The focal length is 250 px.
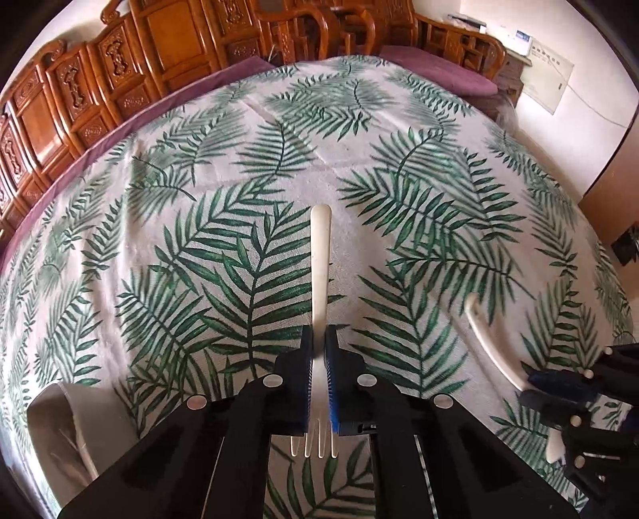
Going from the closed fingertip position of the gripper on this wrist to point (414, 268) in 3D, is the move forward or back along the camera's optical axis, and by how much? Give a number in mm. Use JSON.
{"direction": "forward", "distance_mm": 23}

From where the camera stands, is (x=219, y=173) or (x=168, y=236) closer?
(x=168, y=236)

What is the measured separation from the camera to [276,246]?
0.542ft

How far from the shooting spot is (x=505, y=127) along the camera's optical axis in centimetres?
96.4

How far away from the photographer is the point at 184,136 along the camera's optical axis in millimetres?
246

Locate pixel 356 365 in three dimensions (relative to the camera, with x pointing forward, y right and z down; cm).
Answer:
(8.9, 1.4, 3.6)

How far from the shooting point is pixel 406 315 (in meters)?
0.14

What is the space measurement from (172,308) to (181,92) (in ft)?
2.95

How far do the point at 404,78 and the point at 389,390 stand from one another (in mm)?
454

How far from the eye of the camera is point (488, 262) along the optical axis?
15.3 centimetres

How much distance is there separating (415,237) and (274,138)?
0.17 meters

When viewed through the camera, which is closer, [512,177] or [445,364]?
[445,364]

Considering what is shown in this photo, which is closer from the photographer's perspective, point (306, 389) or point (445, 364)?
point (306, 389)

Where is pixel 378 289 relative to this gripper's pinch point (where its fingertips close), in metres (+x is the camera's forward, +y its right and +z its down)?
(0.019, 0.037, -0.024)

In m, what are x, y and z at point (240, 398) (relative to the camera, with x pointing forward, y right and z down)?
(0.070, -0.026, 0.041)

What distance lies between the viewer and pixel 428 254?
158 millimetres

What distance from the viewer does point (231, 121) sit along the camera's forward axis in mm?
250

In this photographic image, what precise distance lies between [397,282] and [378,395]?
90 millimetres

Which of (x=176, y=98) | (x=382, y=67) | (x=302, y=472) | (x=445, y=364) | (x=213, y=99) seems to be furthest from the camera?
(x=176, y=98)

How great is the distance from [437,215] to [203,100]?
1.268 ft

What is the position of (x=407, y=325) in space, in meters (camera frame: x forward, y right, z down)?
(0.138, 0.053, 0.032)

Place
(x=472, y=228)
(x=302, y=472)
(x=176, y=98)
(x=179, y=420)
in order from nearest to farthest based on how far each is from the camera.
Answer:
1. (x=179, y=420)
2. (x=302, y=472)
3. (x=472, y=228)
4. (x=176, y=98)

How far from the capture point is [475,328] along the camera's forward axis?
5.25 inches

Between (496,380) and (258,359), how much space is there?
15.2 centimetres

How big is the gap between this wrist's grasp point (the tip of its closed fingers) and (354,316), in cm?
2.5

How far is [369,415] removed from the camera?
2.64 inches

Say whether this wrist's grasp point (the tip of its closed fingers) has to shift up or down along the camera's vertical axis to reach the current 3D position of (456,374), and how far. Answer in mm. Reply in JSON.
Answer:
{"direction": "down", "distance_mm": 27}
